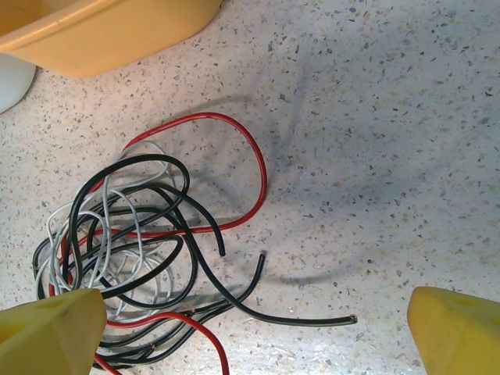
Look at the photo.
Aligning the fingers with the orange plastic tub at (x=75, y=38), as seen in the wrist camera, takes a vertical move of 7.3 cm up.
The approach depth from the fingertips to the orange plastic tub is about 10.4 cm.
Seen from the wrist camera, the orange plastic tub is offset from the fingertips by 9.2 cm left.
